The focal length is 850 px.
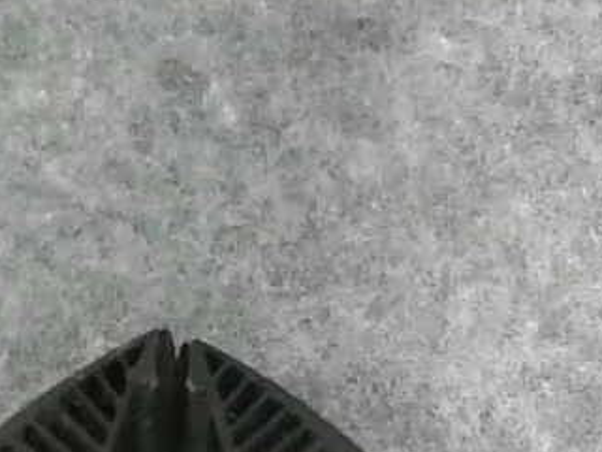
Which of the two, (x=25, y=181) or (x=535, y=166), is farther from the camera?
(x=535, y=166)

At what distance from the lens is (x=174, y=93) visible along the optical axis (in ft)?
0.457

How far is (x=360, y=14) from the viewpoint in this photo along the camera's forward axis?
0.494 ft

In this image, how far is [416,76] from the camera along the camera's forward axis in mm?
153

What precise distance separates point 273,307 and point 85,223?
0.034 metres

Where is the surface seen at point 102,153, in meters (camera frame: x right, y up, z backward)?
(-0.032, 0.012, -0.135)

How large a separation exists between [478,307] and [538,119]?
3.7 cm

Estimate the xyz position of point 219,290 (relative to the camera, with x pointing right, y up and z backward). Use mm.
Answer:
(-13, -11, -140)

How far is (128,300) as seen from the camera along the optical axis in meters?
0.135

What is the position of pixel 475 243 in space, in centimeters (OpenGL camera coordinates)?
(3.1, -0.3, -15.6)

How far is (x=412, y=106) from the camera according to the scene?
0.153 metres

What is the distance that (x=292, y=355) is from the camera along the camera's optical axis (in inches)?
5.66

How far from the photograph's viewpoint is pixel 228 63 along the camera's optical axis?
14.3cm

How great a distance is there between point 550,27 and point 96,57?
3.31 inches

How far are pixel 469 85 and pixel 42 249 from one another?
81 millimetres

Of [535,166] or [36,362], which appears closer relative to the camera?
[36,362]

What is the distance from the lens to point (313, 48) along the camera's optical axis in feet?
0.484

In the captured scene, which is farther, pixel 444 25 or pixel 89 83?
pixel 444 25

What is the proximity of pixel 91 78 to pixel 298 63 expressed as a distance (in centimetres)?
3.5

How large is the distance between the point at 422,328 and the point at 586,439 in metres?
0.037

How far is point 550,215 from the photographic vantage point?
0.528 ft
